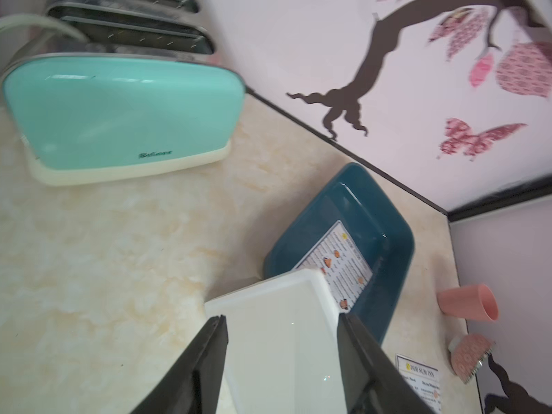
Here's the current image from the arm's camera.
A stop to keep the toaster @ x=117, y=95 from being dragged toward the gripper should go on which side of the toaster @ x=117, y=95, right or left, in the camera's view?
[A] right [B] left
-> [A]
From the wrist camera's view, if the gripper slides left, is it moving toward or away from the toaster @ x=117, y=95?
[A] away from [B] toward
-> [B]
